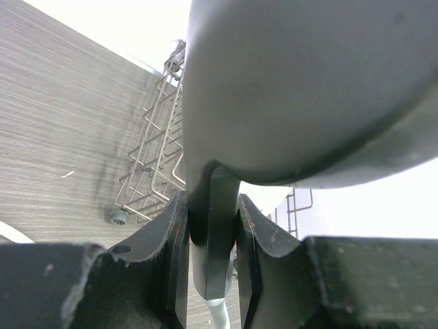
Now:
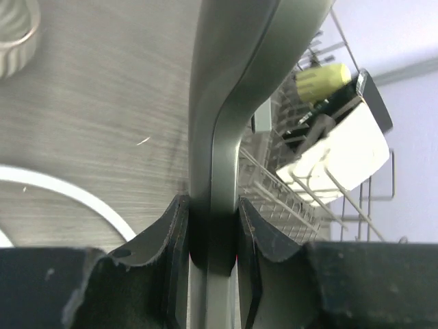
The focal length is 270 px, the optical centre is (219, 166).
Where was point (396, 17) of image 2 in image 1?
hidden
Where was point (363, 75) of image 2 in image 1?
hidden
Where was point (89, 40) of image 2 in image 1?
[14, 96]
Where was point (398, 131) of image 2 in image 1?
hidden
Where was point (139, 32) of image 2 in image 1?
[63, 88]
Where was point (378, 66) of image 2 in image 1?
hidden
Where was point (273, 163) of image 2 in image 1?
hidden
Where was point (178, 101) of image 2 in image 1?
[102, 141]
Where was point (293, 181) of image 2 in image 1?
hidden
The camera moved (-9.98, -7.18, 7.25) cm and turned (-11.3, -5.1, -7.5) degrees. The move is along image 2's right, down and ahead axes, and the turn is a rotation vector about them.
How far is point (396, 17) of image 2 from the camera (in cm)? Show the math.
In image 1: hidden, so can't triangulate
Estimated depth ≈ 60.6 cm
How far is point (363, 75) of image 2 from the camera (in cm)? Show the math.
In image 1: hidden, so can't triangulate
Estimated depth ≈ 53.3 cm
